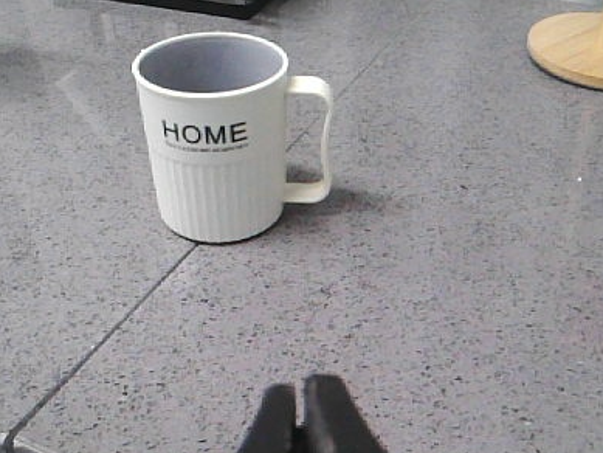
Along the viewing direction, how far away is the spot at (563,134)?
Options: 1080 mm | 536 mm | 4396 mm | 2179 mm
536 mm
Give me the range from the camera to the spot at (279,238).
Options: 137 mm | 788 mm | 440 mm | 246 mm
440 mm
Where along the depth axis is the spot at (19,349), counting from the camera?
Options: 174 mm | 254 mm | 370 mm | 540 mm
370 mm
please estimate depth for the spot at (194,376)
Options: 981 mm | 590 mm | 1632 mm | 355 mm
355 mm
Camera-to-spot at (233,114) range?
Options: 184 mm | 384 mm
384 mm
